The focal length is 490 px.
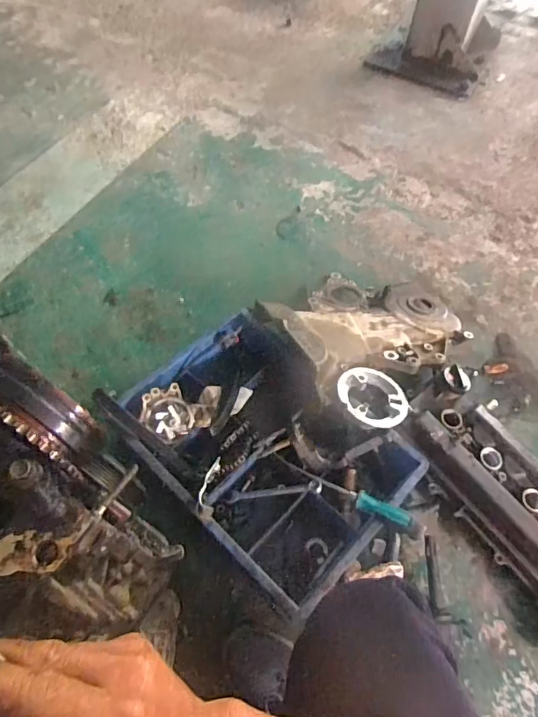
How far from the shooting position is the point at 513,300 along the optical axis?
109.4 cm

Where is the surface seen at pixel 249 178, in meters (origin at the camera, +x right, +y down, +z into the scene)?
(-0.048, -0.457, 1.247)

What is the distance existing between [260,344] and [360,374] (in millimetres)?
185

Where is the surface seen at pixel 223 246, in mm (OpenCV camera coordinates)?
(-102, -252, 1102)

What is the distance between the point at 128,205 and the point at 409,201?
0.691 metres

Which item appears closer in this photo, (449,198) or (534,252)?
(534,252)

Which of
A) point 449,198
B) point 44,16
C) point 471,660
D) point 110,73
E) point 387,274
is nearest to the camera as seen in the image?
point 471,660

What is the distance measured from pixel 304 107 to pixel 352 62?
0.242 metres

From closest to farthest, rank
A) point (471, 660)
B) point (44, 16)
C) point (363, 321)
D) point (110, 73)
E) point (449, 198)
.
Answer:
point (471, 660) < point (363, 321) < point (449, 198) < point (110, 73) < point (44, 16)

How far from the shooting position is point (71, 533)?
27.7 cm

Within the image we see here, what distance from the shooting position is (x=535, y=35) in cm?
174.8

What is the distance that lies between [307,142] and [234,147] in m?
0.200

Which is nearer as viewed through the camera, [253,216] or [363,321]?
[363,321]

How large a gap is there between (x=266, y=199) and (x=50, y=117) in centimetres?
63.4

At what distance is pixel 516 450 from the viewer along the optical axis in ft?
2.662

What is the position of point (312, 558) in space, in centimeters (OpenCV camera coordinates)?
(6.9, 31.7, 77.8)

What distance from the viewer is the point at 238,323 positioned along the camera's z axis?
34.96 inches

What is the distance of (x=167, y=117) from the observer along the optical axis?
1.339 meters

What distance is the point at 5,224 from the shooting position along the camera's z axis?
1099 mm

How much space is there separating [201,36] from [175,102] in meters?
0.345

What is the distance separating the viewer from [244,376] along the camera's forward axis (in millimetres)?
868

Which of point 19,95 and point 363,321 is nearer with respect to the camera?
point 363,321

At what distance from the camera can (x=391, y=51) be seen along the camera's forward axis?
59.70 inches
